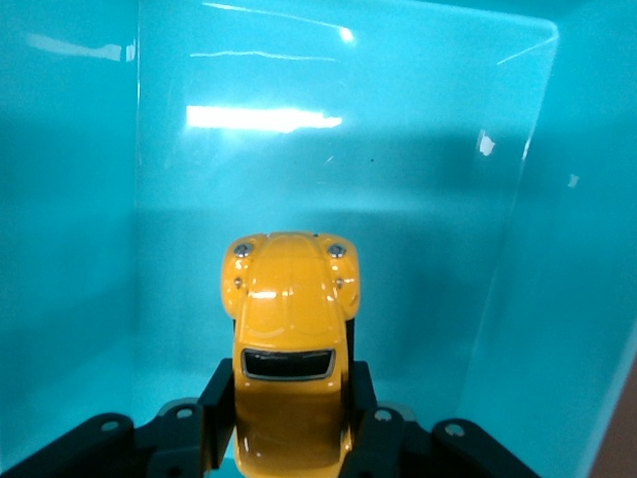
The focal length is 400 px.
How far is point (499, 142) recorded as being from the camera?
8.65 inches

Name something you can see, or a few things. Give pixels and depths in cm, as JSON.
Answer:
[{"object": "car", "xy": [292, 345], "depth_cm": 12.7}]

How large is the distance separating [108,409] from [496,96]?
0.952ft

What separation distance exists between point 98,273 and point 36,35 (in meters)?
0.114

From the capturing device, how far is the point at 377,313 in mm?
249

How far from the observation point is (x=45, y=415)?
0.187 metres

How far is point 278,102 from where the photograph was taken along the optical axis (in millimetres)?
222

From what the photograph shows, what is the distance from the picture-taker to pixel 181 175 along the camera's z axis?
0.234 m

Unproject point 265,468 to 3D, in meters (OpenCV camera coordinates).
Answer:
(-0.018, 0.077, 0.131)

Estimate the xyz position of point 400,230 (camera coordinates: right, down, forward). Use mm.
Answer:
(48, -5, 236)

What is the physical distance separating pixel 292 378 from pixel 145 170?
0.167 metres

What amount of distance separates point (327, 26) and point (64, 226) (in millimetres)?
164

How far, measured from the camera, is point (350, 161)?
0.228 m

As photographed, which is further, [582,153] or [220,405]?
[582,153]

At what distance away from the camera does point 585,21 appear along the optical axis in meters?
0.185

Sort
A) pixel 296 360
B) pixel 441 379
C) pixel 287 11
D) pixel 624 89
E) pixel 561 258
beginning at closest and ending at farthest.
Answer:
pixel 296 360 < pixel 624 89 < pixel 561 258 < pixel 287 11 < pixel 441 379

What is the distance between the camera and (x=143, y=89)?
223mm

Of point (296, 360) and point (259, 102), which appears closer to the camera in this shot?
point (296, 360)
